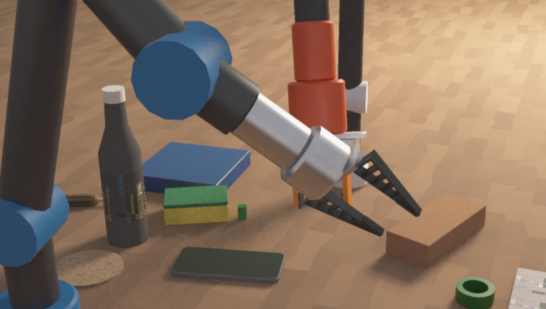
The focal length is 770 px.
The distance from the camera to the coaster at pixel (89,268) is 1.056 metres.
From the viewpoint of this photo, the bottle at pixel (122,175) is 1.072 metres away.
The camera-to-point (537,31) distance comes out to 2.271 metres.
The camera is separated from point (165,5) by 0.738 metres.
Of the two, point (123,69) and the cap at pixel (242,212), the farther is point (123,69).
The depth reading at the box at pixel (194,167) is 1.312 metres.
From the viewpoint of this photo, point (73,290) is 0.947 metres away.
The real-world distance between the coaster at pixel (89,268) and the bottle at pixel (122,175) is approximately 0.134 metres.
